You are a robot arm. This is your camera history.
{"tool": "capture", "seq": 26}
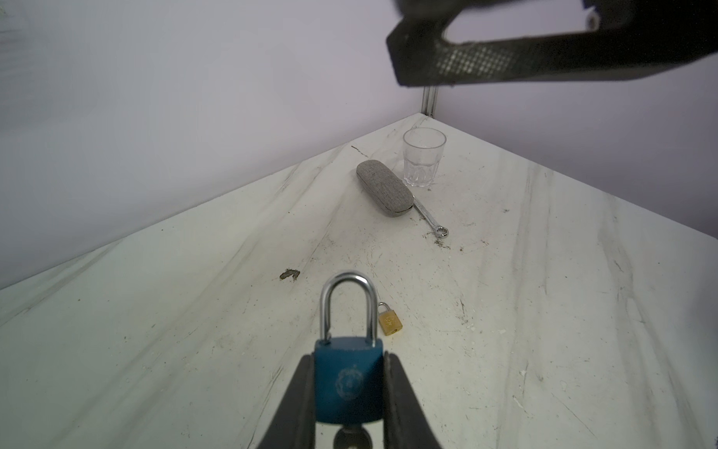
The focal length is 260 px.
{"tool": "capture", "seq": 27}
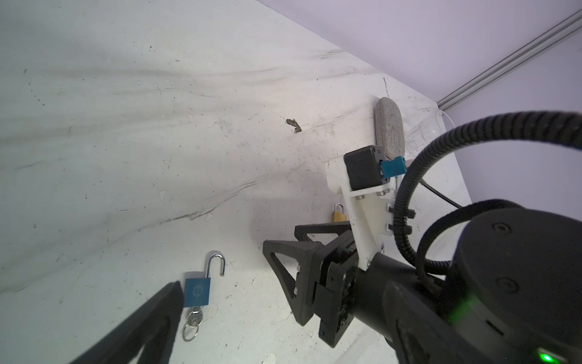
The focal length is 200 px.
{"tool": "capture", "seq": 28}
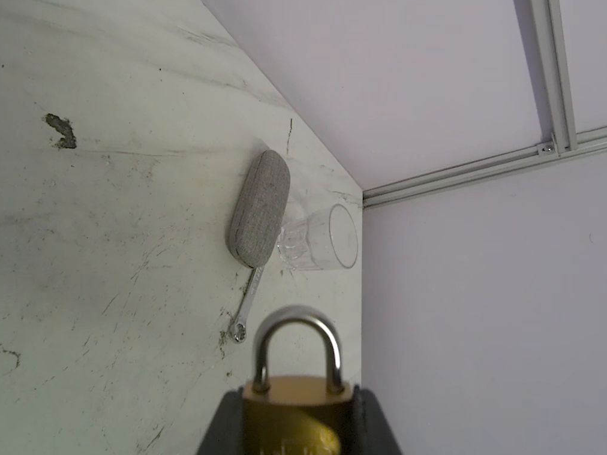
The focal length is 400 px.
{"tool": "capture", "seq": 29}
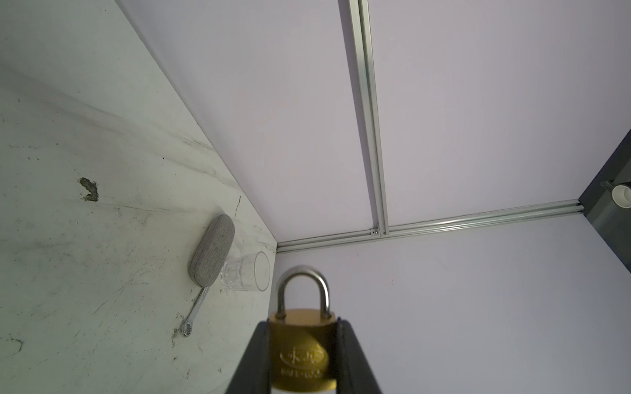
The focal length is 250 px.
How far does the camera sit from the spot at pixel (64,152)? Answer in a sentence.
It's 293 millimeters away.
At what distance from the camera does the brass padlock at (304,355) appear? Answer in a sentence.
The depth is 73 millimeters.
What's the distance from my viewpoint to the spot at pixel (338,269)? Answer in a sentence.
It's roughly 857 millimeters from the lens.
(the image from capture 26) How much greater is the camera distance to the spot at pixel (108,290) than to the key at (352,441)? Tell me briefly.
314 millimeters.
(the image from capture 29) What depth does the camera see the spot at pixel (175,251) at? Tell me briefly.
Maybe 438 millimeters.
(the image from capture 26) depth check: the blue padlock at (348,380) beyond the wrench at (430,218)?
nope
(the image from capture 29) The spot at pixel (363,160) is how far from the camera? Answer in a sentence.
It's 670 millimeters away.
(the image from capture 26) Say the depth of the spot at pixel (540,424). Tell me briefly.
Depth: 278 millimeters.
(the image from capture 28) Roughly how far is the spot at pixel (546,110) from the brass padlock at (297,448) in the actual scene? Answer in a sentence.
I get 753 millimeters.
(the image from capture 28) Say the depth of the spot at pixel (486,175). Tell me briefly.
Close to 792 millimeters.
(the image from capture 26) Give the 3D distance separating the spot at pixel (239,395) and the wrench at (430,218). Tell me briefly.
Roughly 382 millimeters.
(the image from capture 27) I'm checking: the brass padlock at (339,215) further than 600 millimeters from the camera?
nope
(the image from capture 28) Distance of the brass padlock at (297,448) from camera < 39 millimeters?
nope
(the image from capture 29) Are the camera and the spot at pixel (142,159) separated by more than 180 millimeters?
yep
